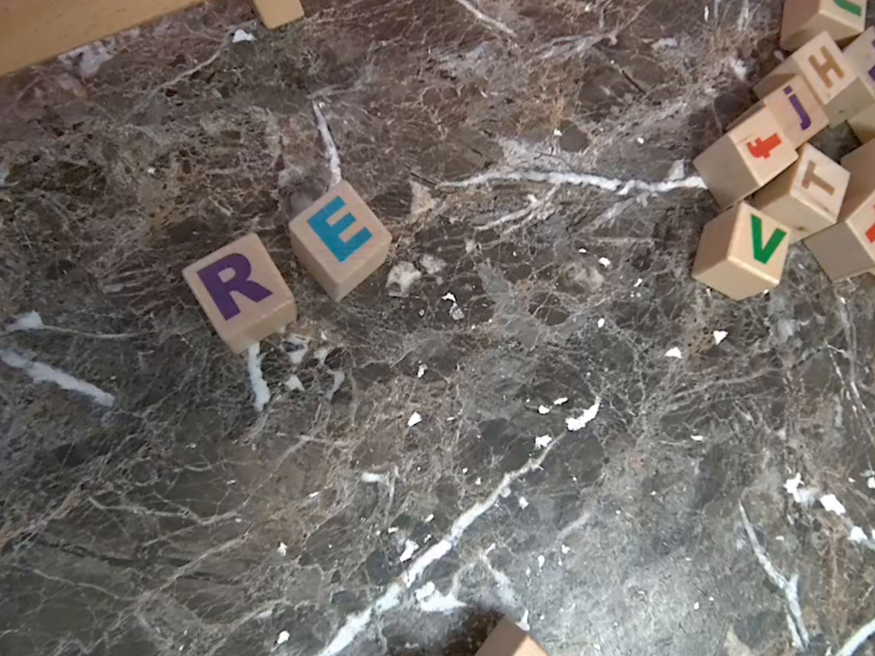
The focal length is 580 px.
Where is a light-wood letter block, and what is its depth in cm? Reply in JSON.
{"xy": [239, 286], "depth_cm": 21.2}
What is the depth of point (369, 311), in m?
0.252
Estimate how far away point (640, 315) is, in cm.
28.5
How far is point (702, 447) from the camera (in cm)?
28.4
